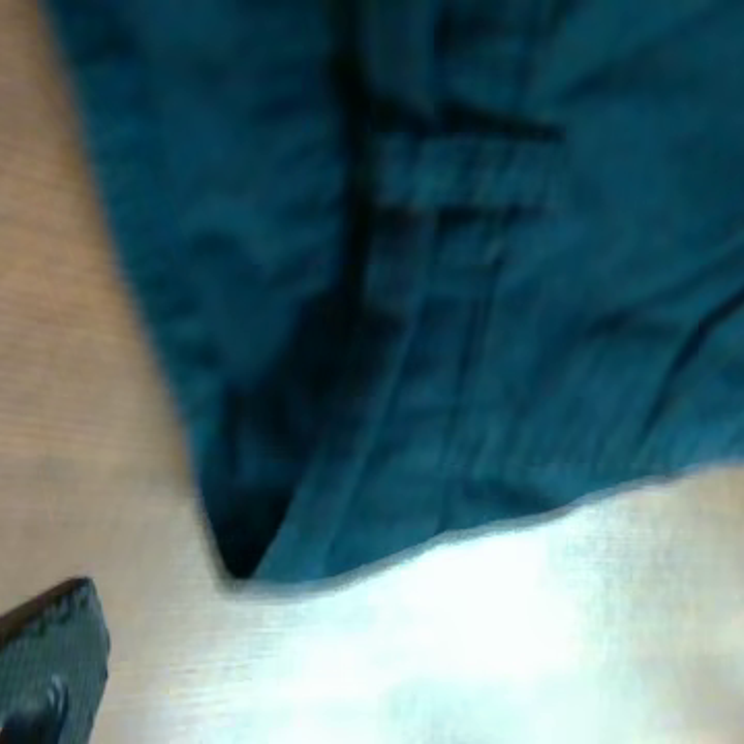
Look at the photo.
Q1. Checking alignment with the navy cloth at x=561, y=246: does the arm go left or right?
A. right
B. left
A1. A.

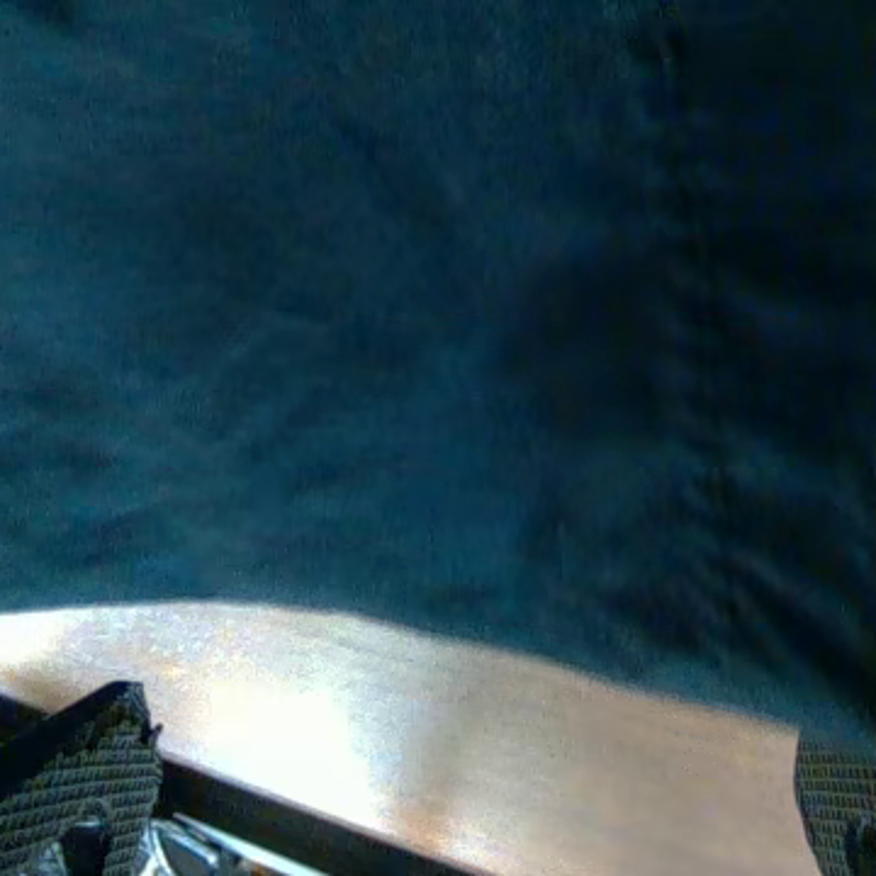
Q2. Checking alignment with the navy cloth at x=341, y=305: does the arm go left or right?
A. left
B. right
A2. A.

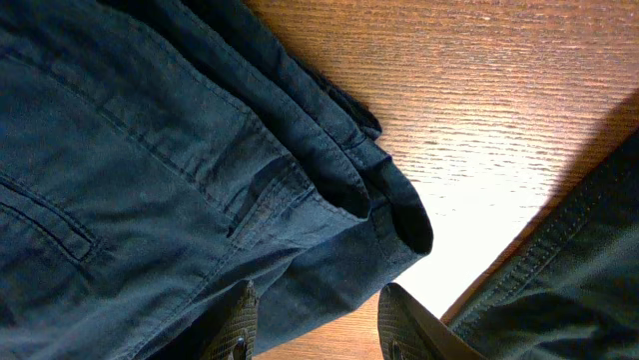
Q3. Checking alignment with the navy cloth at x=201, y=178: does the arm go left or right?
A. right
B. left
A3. B.

